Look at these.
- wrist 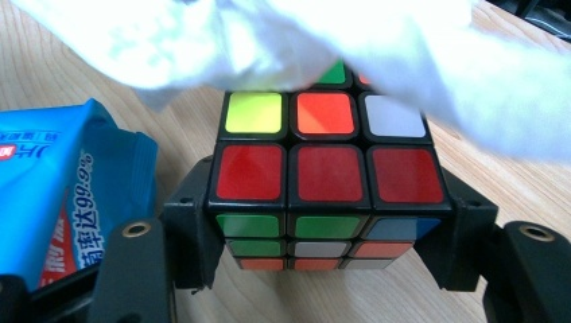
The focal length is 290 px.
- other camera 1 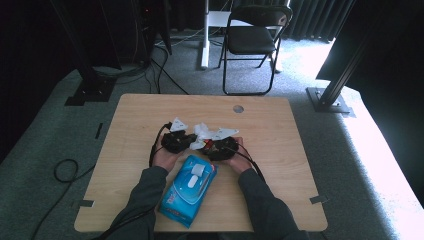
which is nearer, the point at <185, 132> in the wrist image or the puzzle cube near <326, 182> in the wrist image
puzzle cube near <326, 182> in the wrist image
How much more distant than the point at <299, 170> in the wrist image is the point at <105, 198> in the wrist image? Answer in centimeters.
2.4
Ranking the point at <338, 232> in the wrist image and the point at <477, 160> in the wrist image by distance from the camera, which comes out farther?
point at <477, 160> in the wrist image
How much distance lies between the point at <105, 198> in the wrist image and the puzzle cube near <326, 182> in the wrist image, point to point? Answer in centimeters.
7.5
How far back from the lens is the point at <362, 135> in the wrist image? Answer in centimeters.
7.8
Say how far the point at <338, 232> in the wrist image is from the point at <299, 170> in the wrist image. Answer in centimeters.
1.9
